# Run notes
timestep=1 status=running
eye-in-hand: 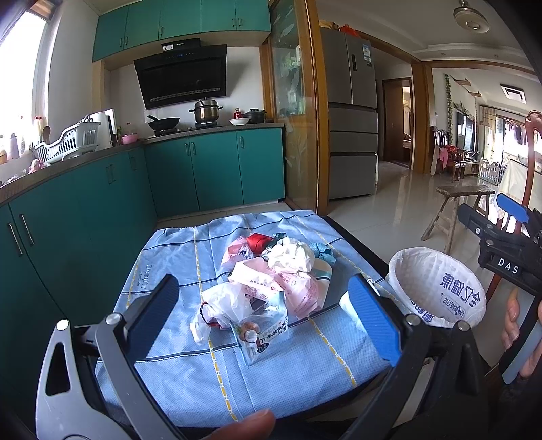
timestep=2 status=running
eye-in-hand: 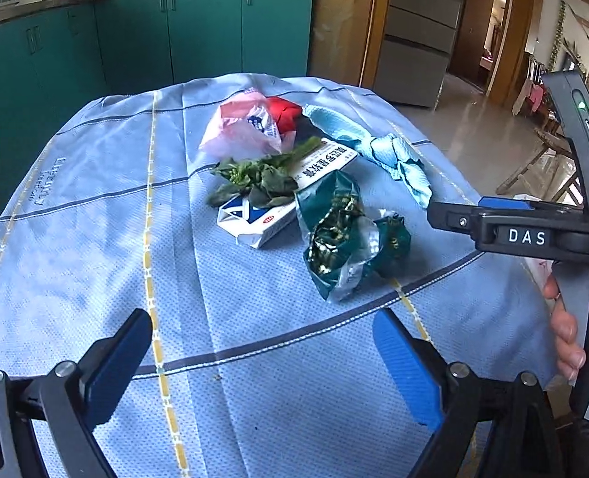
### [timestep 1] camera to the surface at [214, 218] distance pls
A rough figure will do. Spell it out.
one hundred eighty-five centimetres

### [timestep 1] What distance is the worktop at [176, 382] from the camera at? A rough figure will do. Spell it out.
twenty centimetres

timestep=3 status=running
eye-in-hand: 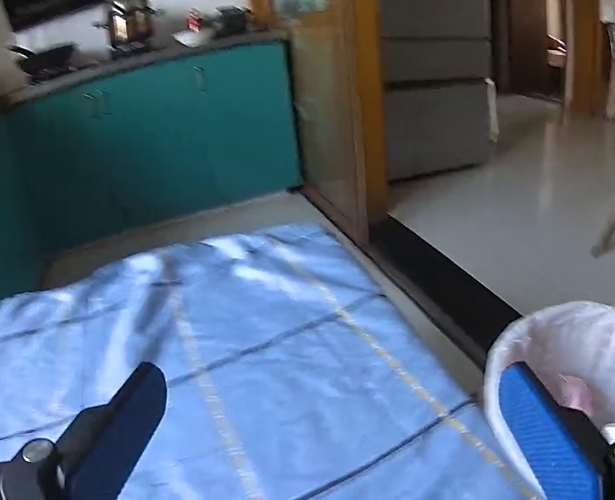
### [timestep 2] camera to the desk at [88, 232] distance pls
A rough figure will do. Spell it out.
eighteen centimetres

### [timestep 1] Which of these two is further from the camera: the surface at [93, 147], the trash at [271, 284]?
the surface at [93, 147]

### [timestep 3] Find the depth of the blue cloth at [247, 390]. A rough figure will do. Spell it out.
thirty-five centimetres

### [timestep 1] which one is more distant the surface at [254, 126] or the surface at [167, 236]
the surface at [254, 126]

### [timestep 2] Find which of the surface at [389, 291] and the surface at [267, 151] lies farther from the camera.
the surface at [267, 151]

